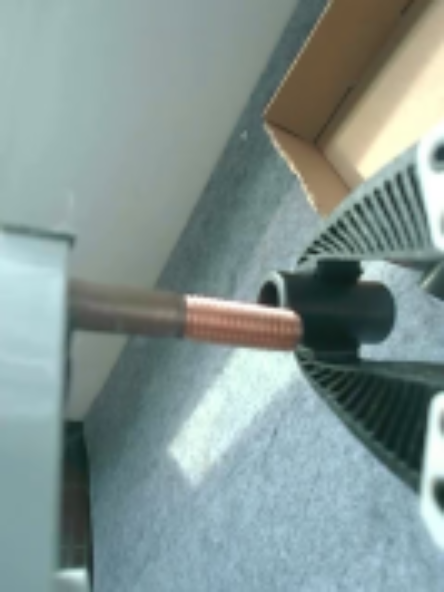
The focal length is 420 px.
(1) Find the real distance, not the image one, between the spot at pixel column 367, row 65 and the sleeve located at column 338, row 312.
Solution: 0.260 metres
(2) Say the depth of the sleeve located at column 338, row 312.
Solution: 0.111 metres
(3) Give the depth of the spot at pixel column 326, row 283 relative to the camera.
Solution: 0.114 metres
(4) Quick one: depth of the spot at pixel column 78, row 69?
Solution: 0.395 metres
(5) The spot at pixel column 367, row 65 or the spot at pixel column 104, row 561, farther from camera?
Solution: the spot at pixel column 104, row 561
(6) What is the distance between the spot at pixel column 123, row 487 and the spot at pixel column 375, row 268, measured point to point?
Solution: 0.442 metres
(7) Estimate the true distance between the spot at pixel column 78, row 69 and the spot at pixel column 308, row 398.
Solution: 0.358 metres
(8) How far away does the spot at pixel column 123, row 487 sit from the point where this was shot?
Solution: 0.535 metres
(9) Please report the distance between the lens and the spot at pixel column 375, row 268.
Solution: 0.262 metres
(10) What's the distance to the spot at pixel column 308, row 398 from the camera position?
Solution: 0.289 metres
